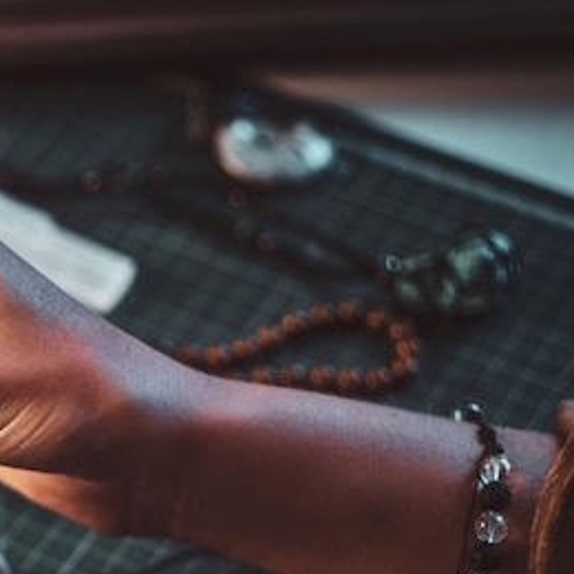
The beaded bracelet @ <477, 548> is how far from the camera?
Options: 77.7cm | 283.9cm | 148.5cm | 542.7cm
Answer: 77.7cm
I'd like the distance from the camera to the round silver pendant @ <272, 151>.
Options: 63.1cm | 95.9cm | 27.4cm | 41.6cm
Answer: 95.9cm
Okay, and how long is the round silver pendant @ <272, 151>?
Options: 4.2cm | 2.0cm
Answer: 4.2cm
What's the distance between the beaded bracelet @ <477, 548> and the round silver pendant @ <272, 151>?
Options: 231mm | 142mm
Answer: 231mm
